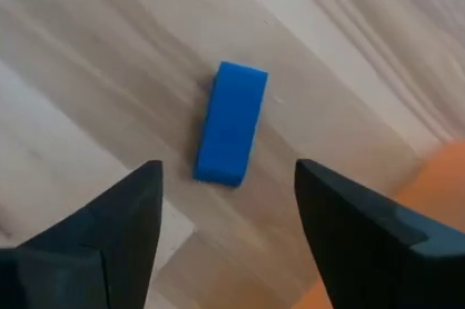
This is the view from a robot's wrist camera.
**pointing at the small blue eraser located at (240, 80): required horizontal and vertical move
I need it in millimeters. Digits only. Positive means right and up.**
6, 17

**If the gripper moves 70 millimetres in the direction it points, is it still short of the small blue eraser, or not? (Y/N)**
N

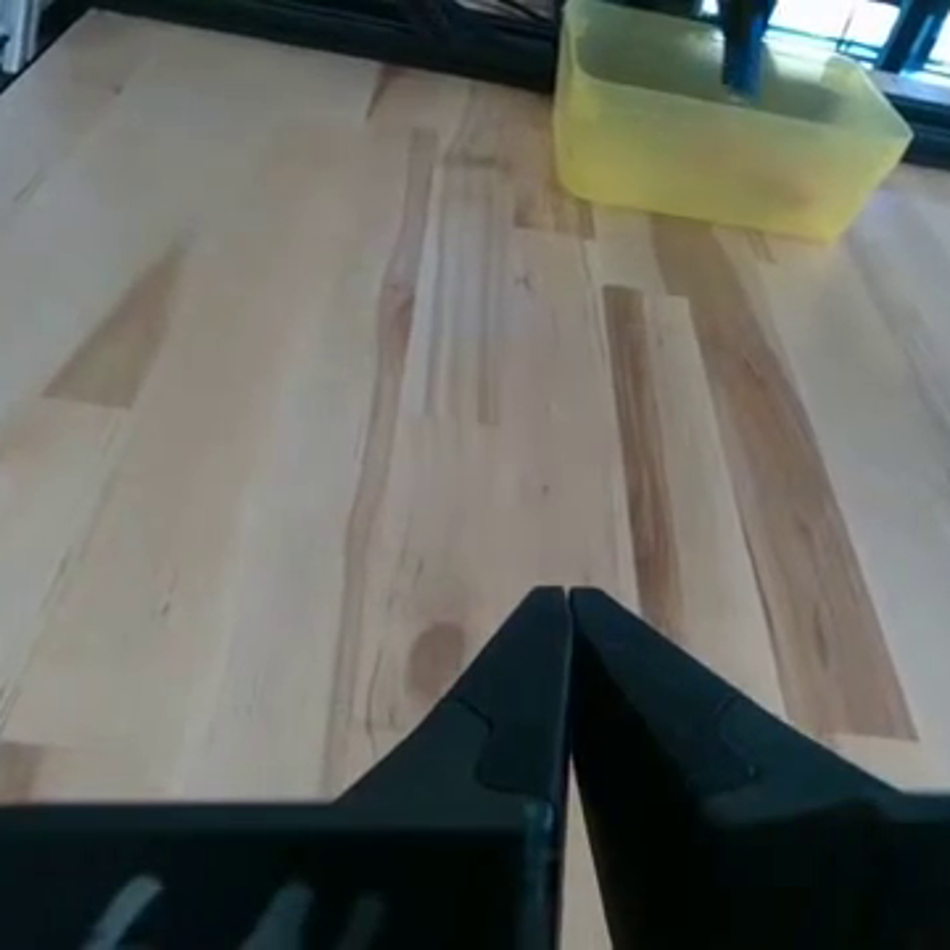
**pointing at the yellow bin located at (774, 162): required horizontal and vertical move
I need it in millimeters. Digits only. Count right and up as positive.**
136, 54

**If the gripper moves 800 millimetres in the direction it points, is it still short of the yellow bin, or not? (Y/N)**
N

